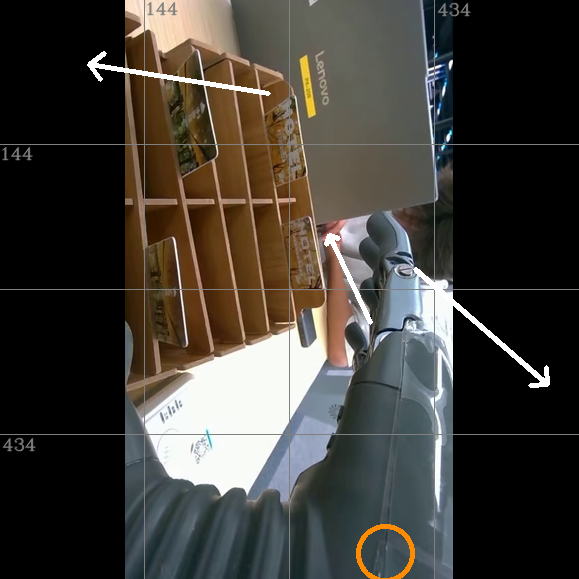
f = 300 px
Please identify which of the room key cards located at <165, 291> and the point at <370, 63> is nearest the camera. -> room key cards located at <165, 291>
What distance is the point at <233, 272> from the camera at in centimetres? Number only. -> 20.7
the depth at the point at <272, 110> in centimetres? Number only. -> 21.4
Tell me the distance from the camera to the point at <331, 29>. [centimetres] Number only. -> 34.4
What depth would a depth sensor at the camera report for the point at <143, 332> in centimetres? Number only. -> 17.1
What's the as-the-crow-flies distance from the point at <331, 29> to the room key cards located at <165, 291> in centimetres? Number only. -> 38.0
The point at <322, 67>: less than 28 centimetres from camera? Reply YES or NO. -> NO
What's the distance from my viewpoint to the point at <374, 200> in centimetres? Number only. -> 36.2
